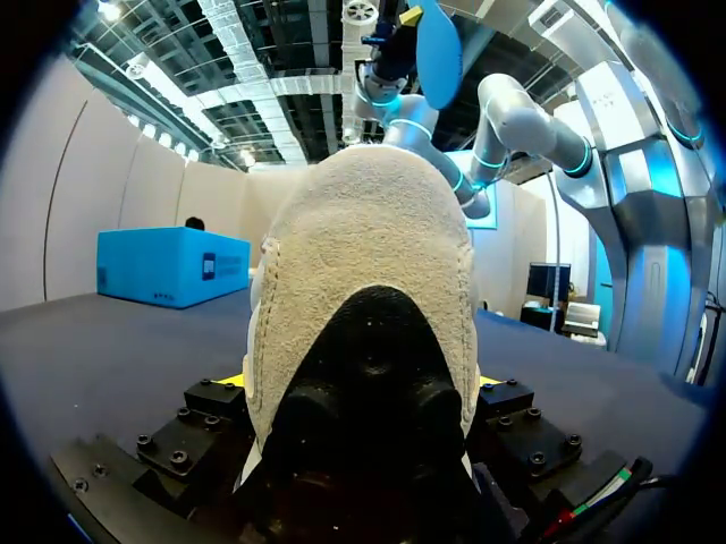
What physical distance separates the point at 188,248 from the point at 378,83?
1.529ft

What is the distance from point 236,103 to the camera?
3768 millimetres

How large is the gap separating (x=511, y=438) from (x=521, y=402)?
0.065 feet

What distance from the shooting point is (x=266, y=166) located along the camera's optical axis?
19.347ft

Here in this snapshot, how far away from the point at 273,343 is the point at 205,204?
108.97 inches

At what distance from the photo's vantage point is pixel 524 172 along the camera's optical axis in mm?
3397

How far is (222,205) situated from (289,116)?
3642 millimetres

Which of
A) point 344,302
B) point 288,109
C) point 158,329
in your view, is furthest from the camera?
point 288,109

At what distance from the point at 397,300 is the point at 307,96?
5740 mm

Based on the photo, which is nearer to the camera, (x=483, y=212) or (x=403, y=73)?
(x=403, y=73)

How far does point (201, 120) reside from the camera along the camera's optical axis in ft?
12.528

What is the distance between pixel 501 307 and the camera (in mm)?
2189

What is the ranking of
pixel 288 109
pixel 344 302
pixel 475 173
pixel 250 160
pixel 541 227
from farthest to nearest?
pixel 250 160, pixel 288 109, pixel 541 227, pixel 475 173, pixel 344 302

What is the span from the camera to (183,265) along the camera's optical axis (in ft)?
1.071

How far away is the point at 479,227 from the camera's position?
158.3 centimetres

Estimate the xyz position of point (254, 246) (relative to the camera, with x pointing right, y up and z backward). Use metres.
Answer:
(-1.190, 0.351, -2.494)

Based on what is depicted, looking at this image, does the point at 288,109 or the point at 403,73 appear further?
the point at 288,109

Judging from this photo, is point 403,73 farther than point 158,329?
Yes

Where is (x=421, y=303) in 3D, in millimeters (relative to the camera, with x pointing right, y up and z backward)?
(16, -7, -62)

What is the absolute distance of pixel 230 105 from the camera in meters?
3.775

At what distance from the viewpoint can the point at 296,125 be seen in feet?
16.373

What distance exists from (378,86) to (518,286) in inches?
99.94

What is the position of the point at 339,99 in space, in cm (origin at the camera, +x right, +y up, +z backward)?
(-47.6, 402.4, -429.9)
